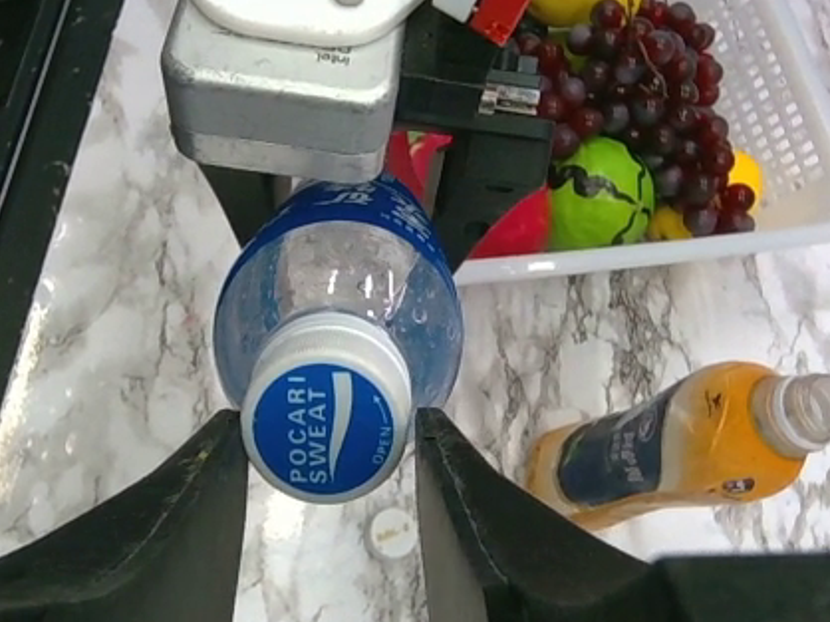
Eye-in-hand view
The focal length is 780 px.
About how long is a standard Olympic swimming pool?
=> 50 metres
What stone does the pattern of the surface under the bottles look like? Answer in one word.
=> Marble
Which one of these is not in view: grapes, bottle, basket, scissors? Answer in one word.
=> Scissors
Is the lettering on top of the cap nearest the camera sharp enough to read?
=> Yes, the lettering on that cap is clear enough to read.
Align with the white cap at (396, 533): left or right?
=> right
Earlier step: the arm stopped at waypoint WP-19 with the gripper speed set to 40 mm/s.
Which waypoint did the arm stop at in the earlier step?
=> The arm stopped at waypoint WP-19.
